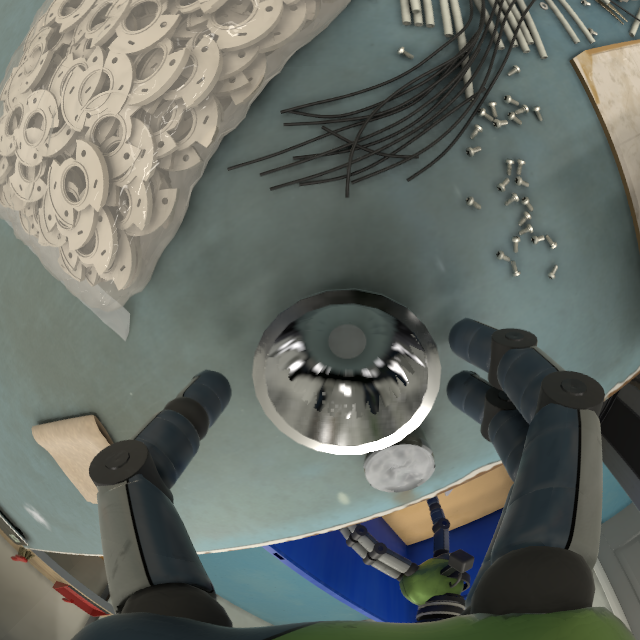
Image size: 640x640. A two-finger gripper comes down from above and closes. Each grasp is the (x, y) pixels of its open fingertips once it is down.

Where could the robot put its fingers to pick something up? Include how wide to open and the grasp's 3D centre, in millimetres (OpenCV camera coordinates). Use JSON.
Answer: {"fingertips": [[252, 348], [442, 350]], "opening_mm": 90, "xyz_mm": [13, 14, 148]}

